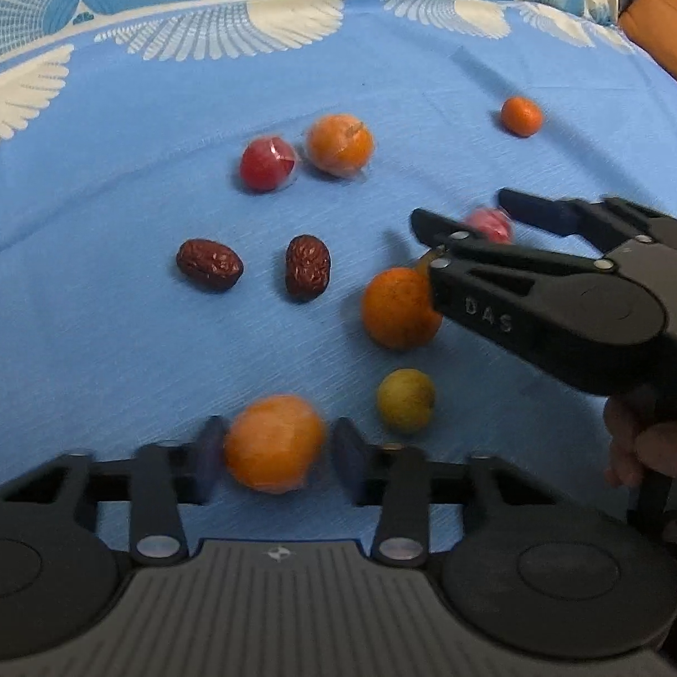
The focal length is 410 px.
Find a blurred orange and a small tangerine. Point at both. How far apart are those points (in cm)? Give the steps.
Blurred orange: at (275, 443), depth ≈ 13.2 cm
Small tangerine: at (522, 116), depth ≈ 26.0 cm
Offset across the image ≈ 28.5 cm
Depth offset = 26.0 - 13.2 = 12.8 cm
Distance = sqrt(offset across the image^2 + depth offset^2) = sqrt(28.5^2 + 12.8^2) = 31.2 cm
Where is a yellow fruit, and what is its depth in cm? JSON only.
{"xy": [405, 400], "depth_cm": 15.5}
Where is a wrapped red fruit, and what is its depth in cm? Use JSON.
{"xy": [267, 165], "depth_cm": 21.3}
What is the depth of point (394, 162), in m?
0.241
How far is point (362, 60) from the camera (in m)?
0.304
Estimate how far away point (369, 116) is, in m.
0.263
